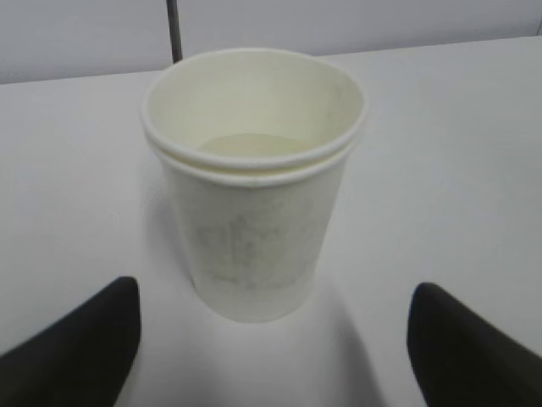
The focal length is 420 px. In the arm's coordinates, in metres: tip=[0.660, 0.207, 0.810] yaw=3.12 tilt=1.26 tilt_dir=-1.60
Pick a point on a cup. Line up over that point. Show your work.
Cup: at (253, 195)
Spot straight below the gripper: (274, 370)
Offset right in the picture ≈ -0.008 m
Offset up in the picture ≈ 0.009 m
Picture right, in the arm's axes = (cos(yaw), sin(yaw)) = (cos(3.12), sin(3.12)) = (-1.000, 0.022)
Picture up, in the arm's axes = (-sin(yaw), cos(yaw)) = (-0.022, -1.000)
Move = offset right · picture right + offset up · picture up = -0.008 · (-1.000, 0.022) + 0.009 · (-0.022, -1.000) = (0.008, -0.009) m
Target = tip + move = (0.660, 0.207) + (0.008, -0.009) = (0.668, 0.198) m
Distance to move = √(0.008² + (-0.009)²) = 0.012 m
Lined up to begin with (within 0.02 m)? 0.012 < 0.02, so yes
